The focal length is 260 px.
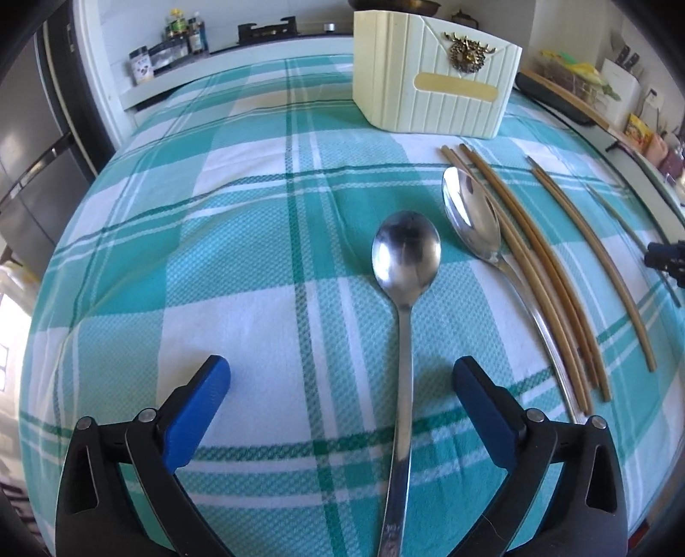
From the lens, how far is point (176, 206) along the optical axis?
0.171 meters

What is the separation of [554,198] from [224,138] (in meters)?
0.340

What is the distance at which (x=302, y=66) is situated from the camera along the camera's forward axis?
407 millimetres

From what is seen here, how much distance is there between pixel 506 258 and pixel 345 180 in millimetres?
123

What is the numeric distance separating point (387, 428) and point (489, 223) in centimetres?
12.8

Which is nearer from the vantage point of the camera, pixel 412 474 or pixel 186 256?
pixel 412 474

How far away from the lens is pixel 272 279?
13.5 cm

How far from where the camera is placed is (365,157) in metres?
0.197

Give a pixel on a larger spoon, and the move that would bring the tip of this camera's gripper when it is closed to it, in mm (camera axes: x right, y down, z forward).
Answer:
(475,223), offset (81, -71, 10)

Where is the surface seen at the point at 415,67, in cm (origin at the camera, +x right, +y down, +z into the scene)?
(6.6, -18.7, 16.6)

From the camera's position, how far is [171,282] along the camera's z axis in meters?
0.134

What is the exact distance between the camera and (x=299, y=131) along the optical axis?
225 mm

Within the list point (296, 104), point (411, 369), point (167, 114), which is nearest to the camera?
point (411, 369)

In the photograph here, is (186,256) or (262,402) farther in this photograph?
(186,256)

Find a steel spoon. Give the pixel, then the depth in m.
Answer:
(404, 309), 0.124 m

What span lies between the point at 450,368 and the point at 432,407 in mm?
20

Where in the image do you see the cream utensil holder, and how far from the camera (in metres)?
(432, 81), 0.177 metres

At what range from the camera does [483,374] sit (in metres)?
0.086

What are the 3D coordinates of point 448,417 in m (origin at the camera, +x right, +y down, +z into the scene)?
(0.047, 0.059, 0.098)

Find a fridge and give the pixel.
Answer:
(30, 150)

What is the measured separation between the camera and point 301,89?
1.013 ft
